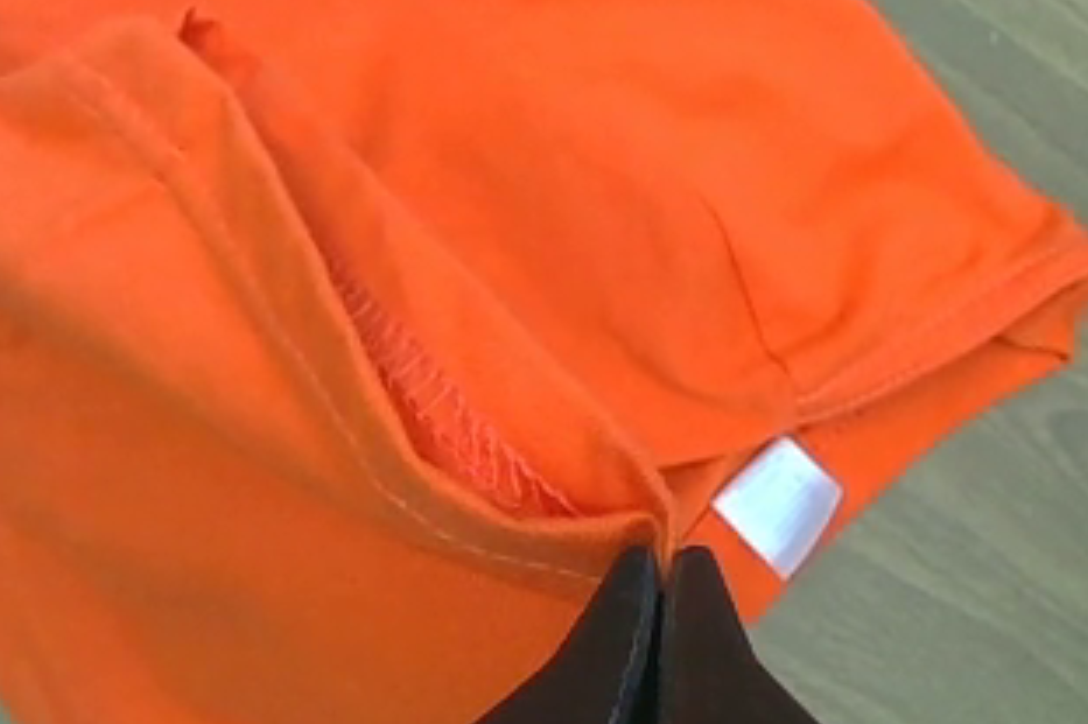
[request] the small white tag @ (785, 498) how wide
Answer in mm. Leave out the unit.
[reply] 26
